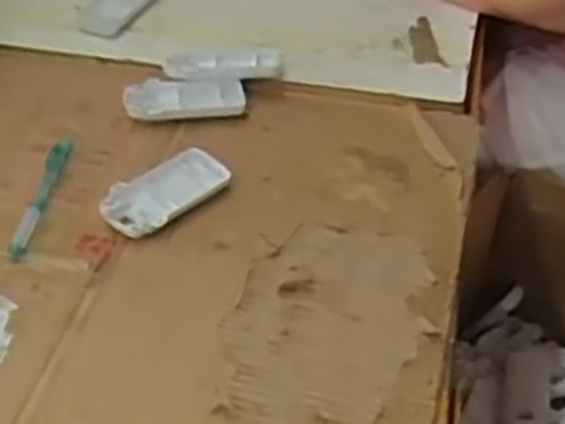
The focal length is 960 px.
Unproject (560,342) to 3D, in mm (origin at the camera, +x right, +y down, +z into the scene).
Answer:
(283, 133, 997)

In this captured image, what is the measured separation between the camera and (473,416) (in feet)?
2.93

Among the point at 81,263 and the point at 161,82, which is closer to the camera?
the point at 81,263

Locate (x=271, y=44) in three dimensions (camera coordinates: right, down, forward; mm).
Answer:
(-9, -141, 807)

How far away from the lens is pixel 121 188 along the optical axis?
666mm

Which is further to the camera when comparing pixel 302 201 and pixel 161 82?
pixel 161 82

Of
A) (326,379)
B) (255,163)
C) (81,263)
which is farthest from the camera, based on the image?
(255,163)

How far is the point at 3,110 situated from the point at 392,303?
356 millimetres

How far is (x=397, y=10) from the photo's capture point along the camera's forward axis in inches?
33.27

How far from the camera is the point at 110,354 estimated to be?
582mm

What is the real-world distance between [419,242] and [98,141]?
257mm

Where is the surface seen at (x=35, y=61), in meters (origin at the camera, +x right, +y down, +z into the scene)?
(-0.210, -0.128, 0.806)

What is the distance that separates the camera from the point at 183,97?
0.75 meters

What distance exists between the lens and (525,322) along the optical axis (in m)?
0.99

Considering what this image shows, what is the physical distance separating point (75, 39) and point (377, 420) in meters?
0.44

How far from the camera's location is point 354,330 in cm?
60.9

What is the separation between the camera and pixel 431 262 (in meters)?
0.65

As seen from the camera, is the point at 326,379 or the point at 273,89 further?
the point at 273,89

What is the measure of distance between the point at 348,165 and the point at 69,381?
0.875 ft

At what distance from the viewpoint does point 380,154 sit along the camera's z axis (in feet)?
2.37

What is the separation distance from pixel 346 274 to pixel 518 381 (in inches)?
13.85

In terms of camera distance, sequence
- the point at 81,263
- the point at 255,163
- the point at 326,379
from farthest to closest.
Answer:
the point at 255,163
the point at 81,263
the point at 326,379

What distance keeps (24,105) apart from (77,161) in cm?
9.2
